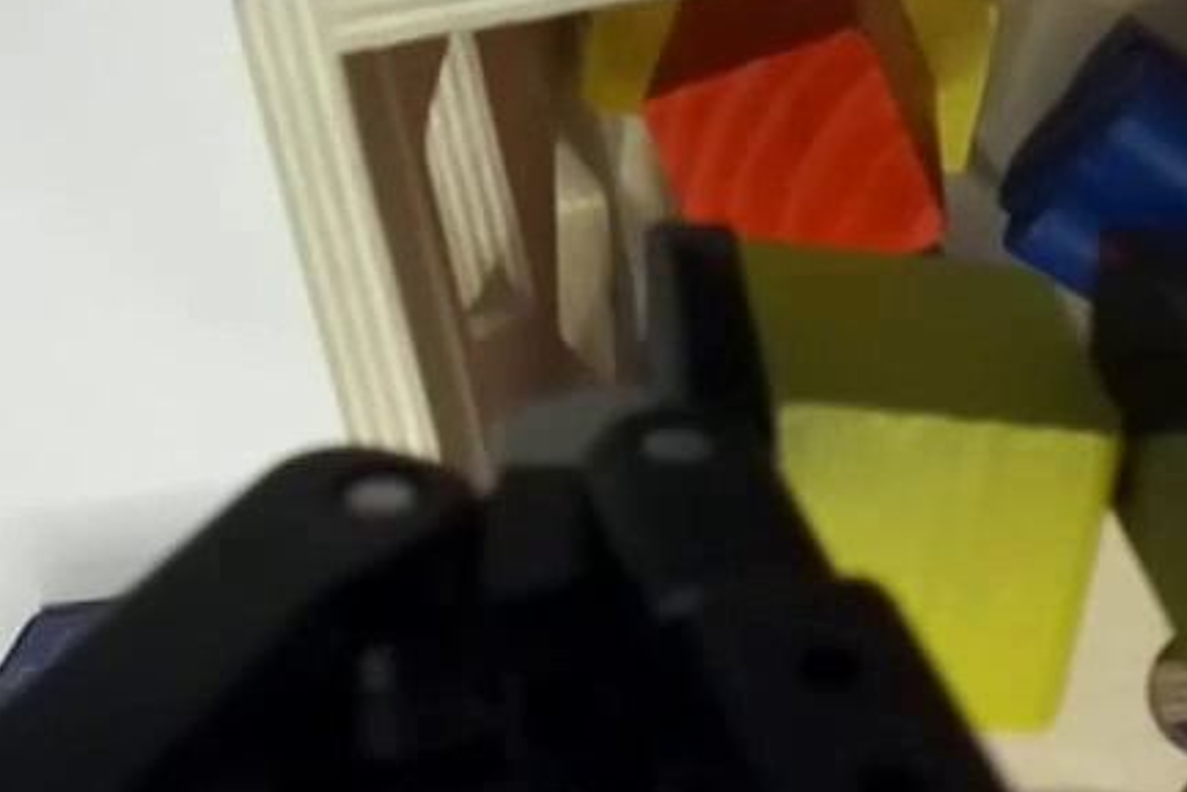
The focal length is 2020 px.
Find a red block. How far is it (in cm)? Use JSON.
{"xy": [789, 89], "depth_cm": 24.5}
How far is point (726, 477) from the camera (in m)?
0.12
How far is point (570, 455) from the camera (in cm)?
13.8
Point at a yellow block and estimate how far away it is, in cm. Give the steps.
Pixel: (924, 364)
Opposite edges: (913, 260), (1000, 731)
Size in pixels = sqrt((1000 - 913)**2 + (731 - 260)**2) = 479 px
Physical size ~ 3.9 cm
Distance from the camera = focal length * physical size / size in pixels = 2020 * 3.9 / 479 = 16.4 cm
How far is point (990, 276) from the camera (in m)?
0.18
